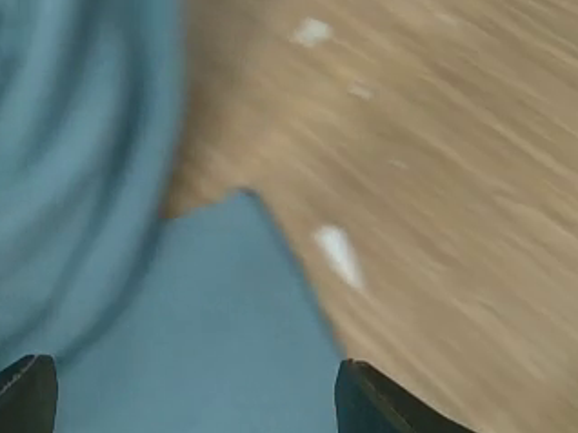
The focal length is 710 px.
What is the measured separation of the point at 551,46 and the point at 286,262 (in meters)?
0.160

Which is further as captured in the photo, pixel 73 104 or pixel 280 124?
pixel 280 124

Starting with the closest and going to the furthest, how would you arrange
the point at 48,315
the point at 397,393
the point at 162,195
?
1. the point at 397,393
2. the point at 48,315
3. the point at 162,195

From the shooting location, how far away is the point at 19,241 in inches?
14.21

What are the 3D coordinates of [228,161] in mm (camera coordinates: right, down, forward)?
(-35, -31, 403)

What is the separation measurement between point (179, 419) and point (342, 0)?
24.2 cm

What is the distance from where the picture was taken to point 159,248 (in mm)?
405

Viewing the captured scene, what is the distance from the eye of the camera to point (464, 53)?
1.205ft

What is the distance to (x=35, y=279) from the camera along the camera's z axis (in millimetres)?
367

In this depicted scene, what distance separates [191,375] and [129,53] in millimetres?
173

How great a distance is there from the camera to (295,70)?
0.399 meters

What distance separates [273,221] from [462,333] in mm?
113

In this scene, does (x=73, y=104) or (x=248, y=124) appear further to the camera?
(x=248, y=124)

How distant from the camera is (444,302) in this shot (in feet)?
1.126

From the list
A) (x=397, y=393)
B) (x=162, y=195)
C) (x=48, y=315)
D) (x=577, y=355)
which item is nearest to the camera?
(x=397, y=393)

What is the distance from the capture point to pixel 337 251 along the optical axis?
1.208 feet

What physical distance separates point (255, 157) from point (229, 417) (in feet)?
0.464

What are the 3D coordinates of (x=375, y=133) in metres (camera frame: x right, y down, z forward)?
(0.043, -0.041, 0.374)

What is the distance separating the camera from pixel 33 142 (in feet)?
1.173

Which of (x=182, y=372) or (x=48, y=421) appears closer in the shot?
(x=48, y=421)

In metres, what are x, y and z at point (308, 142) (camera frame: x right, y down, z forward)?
(0.009, -0.038, 0.387)

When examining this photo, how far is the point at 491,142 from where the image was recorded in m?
0.353

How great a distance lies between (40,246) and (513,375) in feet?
0.792
